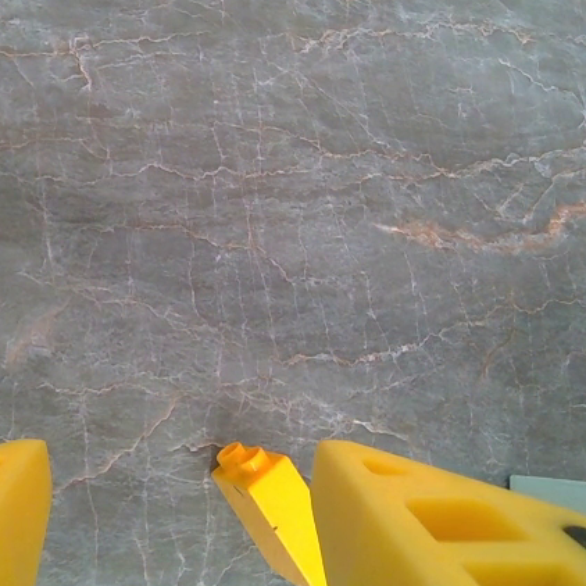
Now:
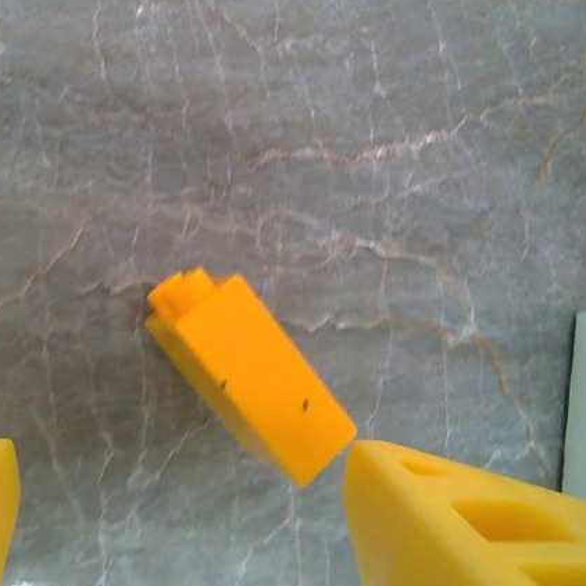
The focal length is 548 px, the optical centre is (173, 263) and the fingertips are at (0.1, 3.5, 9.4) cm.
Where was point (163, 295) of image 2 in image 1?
[229, 458]
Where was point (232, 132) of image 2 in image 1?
[274, 341]
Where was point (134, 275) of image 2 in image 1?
[205, 439]
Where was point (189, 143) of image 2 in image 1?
[246, 348]
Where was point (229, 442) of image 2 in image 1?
[263, 565]
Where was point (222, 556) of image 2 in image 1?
out of view
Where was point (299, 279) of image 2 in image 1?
[314, 447]
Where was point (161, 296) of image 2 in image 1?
[228, 459]
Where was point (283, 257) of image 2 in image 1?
[304, 430]
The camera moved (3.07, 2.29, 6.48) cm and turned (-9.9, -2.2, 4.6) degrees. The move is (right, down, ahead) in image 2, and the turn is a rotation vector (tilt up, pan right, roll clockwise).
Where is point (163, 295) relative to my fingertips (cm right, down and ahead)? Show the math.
Match in image 1: (229, 458)
Lens distortion: small
With the camera's turn undone = (229, 458) rotated by (9.9, 2.2, -4.6) degrees = (259, 352)
Parallax in x = 259 - 163 = 96 px
Pixels from centre = 259 - 173 = 86 px
Depth = (focal length * move right - pixels from centre * move ahead) / parallax = (548 * 3.07 - 86 * 6.48) / 96 = (1682.36 - 557.28) / 96 = 1125.08 / 96 = 11.7 cm
Right of the camera = (x - centre x) * depth / focal length = (163 - 173) * 11.7 / 548 = -0.2 cm
Down from the camera = (y - centre y) * depth / focal length = (295 - 263) * 11.7 / 548 = 0.7 cm
From the fingertips = (right, down, depth) - fingertips = (-0.2, 0.7, 11.7) - (0.1, 3.5, 9.4) = (-0.3, -2.8, 2.3) cm
Between the fingers? no
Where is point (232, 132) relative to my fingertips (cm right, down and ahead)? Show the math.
Match in image 1: (274, 341)
Lens distortion: small
With the camera's turn undone = (274, 341) rotated by (9.9, 2.2, -4.6) degrees = (297, 237)
Parallax in y = 237 - 132 = 105 px
Pixels from centre = 237 - 263 = -26 px
Depth = (focal length * move down - pixels from centre * move ahead) / parallax = (548 * 2.29 - (-26) * 6.48) / 105 = (1254.92 - (-168.48)) / 105 = 1423.4 / 105 = 13.6 cm
Right of the camera = (x - centre x) * depth / focal length = (232 - 173) * 13.6 / 548 = 1.5 cm
Down from the camera = (y - centre y) * depth / focal length = (132 - 263) * 13.6 / 548 = -3.3 cm
From the fingertips = (right, down, depth) - fingertips = (1.5, -3.3, 13.6) - (0.1, 3.5, 9.4) = (1.4, -6.8, 4.2) cm
Between the fingers? no
